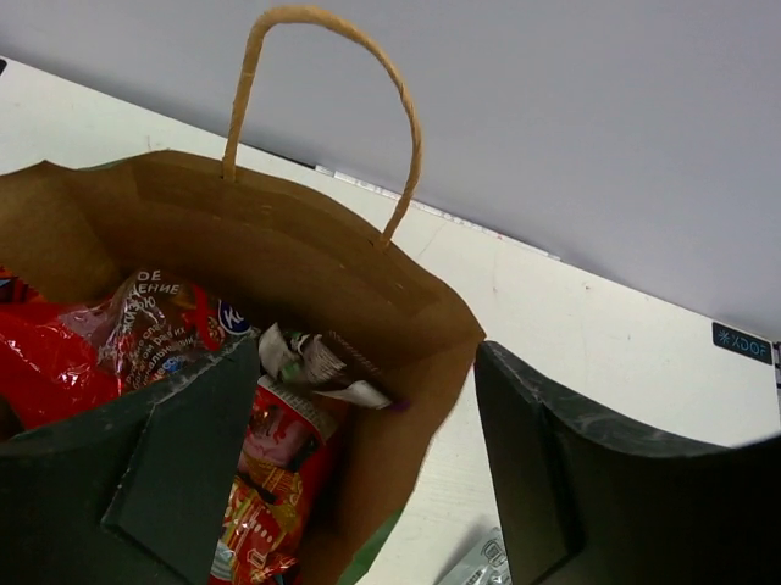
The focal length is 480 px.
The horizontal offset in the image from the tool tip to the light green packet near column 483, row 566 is 3.9 inches right.
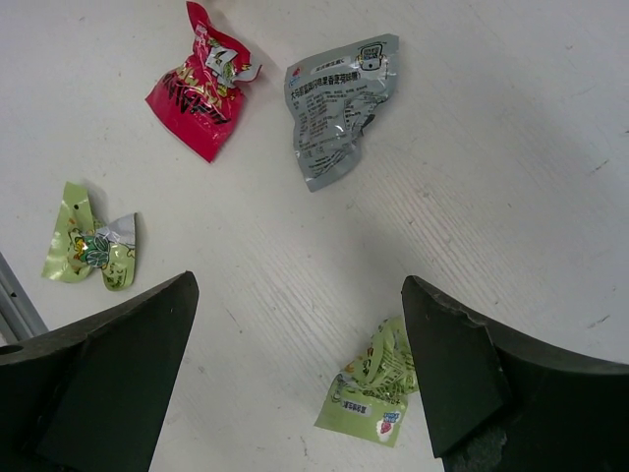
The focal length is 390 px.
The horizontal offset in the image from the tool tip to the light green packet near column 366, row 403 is 1.7 inches right.
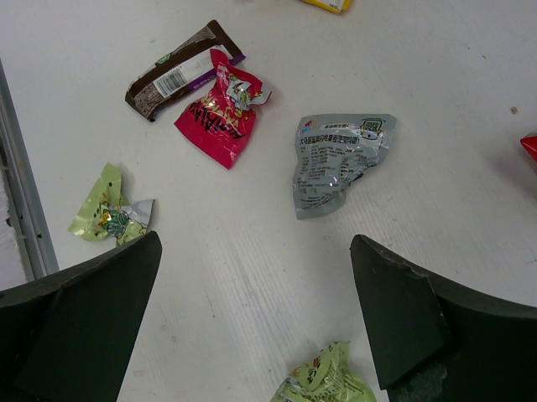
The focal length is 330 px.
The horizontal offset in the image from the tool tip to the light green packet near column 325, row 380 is 2.0 inches right.
